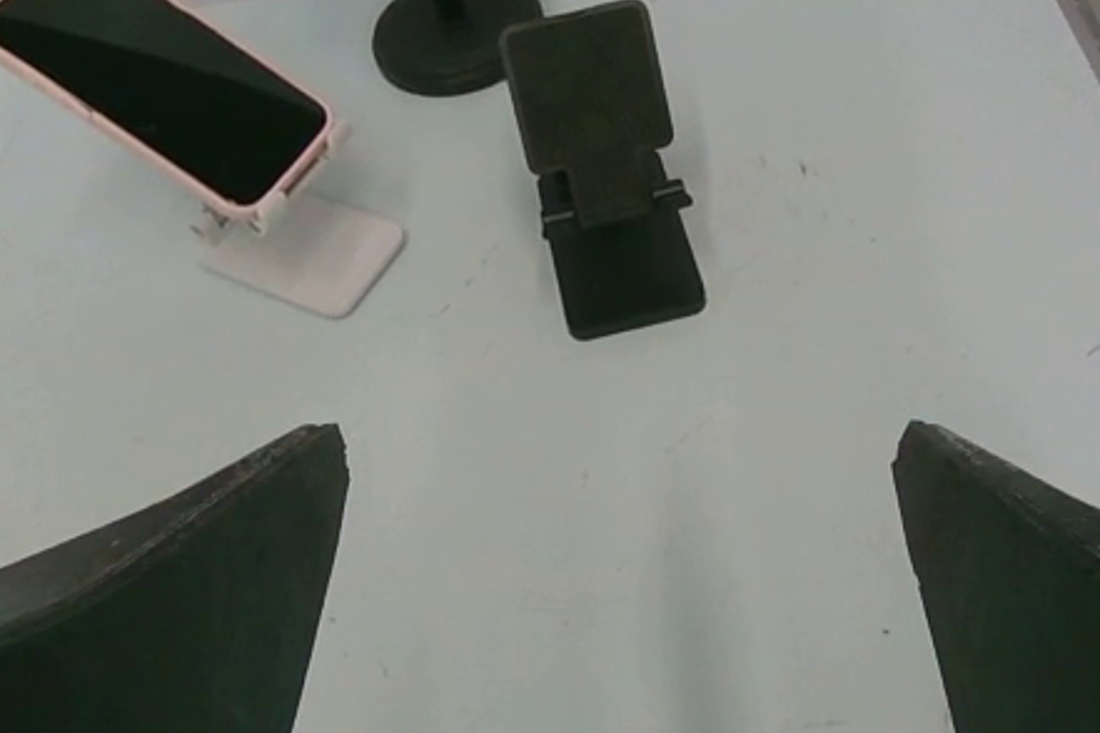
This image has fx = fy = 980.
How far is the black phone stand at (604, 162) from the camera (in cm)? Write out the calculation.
Physical size ≈ 14.8 cm
Endpoints: (570, 14), (642, 325)
Size in pixels = √((642 - 570)² + (325 - 14)²) = 319 px
Distance = focal length · physical size / size in pixels = 980 · 14.8 / 319 = 45.5 cm
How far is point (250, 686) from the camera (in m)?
0.114
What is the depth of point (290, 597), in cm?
12.7
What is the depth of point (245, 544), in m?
0.112
